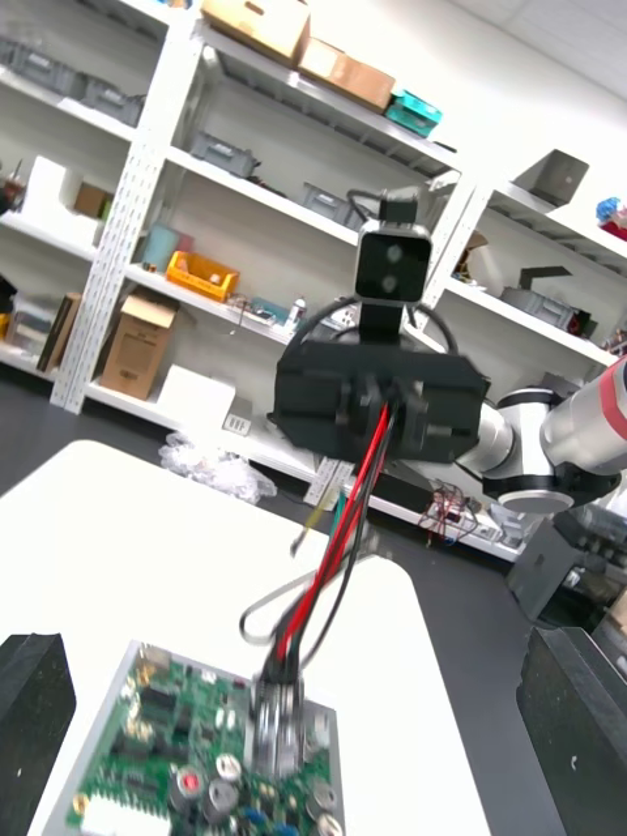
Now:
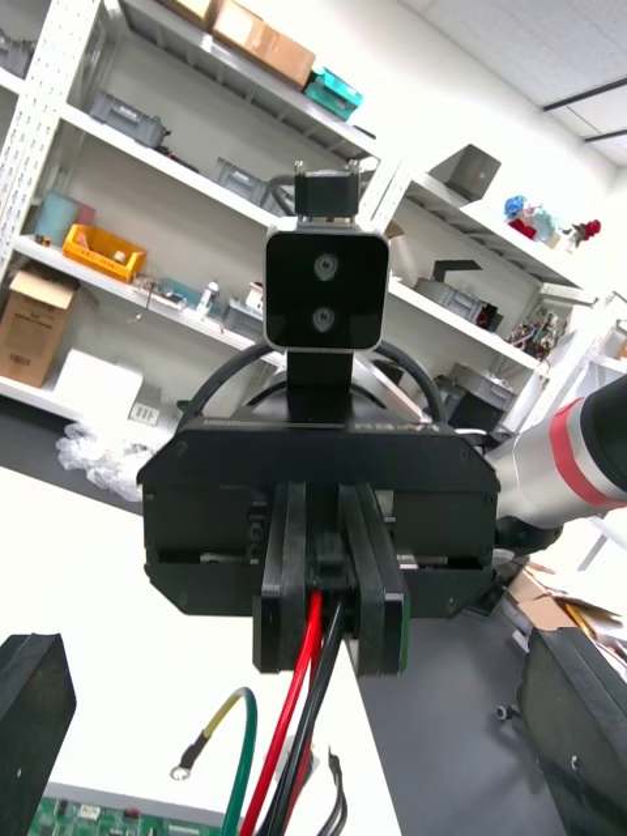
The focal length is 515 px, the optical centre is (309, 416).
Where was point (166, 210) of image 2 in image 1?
[257, 235]
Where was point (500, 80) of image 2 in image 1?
[587, 82]
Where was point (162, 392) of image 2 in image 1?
[253, 405]
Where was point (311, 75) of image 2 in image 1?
[391, 98]
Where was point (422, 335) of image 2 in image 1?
[509, 344]
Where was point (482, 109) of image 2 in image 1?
[568, 113]
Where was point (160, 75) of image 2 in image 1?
[251, 112]
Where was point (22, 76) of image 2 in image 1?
[134, 125]
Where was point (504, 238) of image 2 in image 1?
[595, 241]
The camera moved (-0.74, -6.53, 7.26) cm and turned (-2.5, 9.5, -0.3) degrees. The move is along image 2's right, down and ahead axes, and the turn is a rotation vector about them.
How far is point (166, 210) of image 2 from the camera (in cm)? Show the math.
Same point in image 1: (257, 235)
Lens distortion: small
Corrected for the turn = (257, 235) rotated by (2.5, -9.5, 0.3) degrees = (168, 203)
Shift in y = 203 − 210 = -7 px, too small to triangulate
Depth ≈ 251.1 cm
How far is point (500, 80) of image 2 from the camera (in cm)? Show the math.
Same point in image 1: (587, 82)
Lens distortion: small
Corrected for the turn = (587, 82) rotated by (2.5, -9.5, 0.3) degrees = (493, 76)
Shift in x = 493 − 500 = -7 px, too small to triangulate
Depth ≈ 268.8 cm
